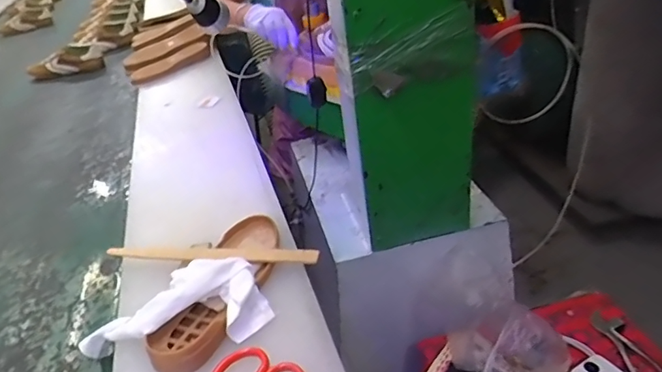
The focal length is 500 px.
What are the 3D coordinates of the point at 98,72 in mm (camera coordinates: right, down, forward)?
(-832, -404, 1757)

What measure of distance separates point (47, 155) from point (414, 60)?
0.966m

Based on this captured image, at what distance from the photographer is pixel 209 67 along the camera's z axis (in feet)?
4.487

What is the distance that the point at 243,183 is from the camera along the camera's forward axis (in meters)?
0.875

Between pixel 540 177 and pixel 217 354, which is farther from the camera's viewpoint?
pixel 540 177

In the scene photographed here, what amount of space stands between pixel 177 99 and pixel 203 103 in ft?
0.340

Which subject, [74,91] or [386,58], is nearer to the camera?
[386,58]

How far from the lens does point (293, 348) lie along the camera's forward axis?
549mm

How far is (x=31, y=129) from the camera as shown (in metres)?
1.351

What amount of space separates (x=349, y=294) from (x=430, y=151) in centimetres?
28.6

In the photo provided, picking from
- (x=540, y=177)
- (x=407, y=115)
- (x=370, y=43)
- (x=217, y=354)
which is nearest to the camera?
(x=217, y=354)

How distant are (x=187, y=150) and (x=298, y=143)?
0.273 metres

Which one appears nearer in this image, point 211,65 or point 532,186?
point 211,65

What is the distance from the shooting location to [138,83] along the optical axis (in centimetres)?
137.9

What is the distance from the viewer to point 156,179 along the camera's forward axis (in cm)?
93.6

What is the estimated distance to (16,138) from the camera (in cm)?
132.0

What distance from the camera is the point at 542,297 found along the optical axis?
64.11 inches

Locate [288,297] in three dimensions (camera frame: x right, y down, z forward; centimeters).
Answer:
(-5.2, 13.6, 61.2)

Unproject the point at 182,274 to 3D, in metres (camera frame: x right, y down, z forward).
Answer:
(-0.182, 0.108, 0.608)

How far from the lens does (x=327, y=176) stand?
3.384 feet

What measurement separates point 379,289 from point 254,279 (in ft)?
1.009

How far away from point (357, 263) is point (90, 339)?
0.407 metres

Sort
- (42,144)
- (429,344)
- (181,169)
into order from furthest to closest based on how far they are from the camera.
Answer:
(42,144)
(181,169)
(429,344)
